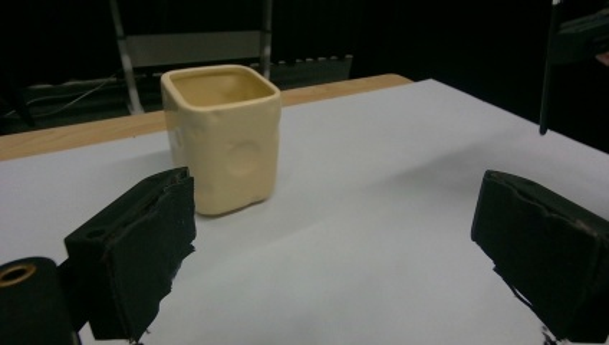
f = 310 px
What's the range from the camera to point [563, 28]? Tell me briefly.
From the lens, point [563, 28] is about 23.2 centimetres away.

Depth estimate for the cup at [223, 137], please. Tell me briefly.
The cup at [223, 137] has a depth from the camera of 23.5 centimetres.

What distance separates point [489, 329] from the camera? Tell me briefly.
Point [489, 329] lies at roughly 22.8 centimetres from the camera.

